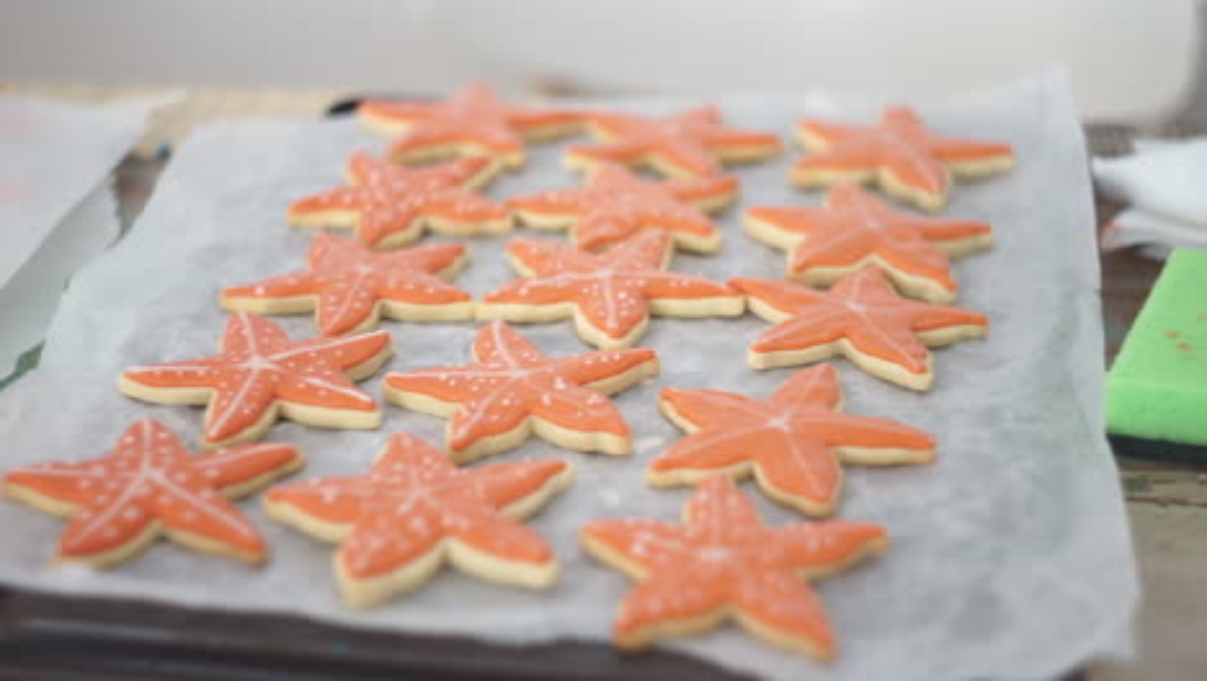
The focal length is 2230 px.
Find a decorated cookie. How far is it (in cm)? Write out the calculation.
Position in the image: (426, 519)
Opposite edges: (269, 514), (568, 486)
Size in pixels = √((568 - 269)² + (514 - 486)²) = 300 px
Physical size ≈ 8.7 cm
Distance = focal length × physical size / size in pixels = 2230 × 8.7 / 300 = 64.7 cm
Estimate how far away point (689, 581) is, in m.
0.61
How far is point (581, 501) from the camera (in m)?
0.67
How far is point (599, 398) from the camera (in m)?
0.71
